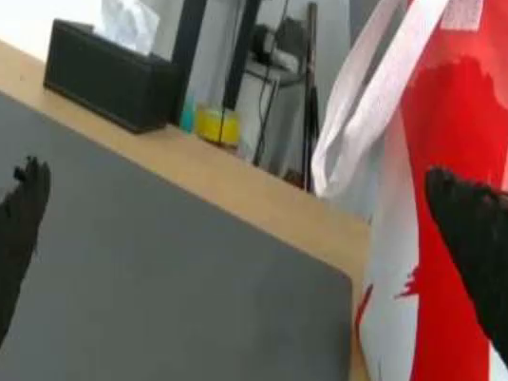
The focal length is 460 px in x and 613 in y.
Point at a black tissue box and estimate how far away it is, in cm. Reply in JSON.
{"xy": [124, 85], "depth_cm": 84.2}
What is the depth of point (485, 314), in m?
0.106
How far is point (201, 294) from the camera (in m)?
0.469
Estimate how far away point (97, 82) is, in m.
0.861
